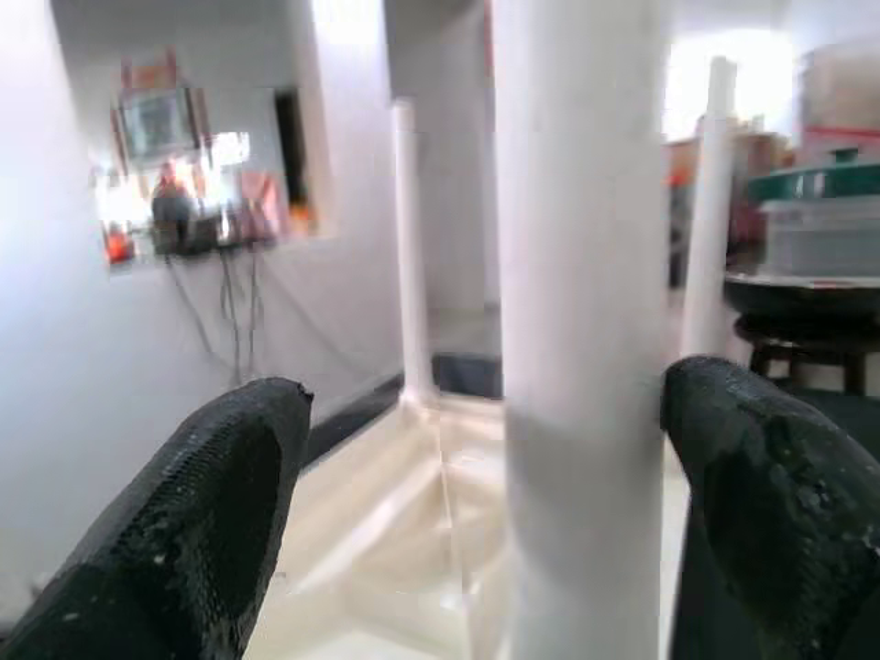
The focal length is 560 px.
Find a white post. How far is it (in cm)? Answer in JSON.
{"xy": [579, 62], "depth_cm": 8.4}
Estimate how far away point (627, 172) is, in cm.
8.7
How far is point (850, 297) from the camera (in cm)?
89.4
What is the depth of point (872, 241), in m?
0.864
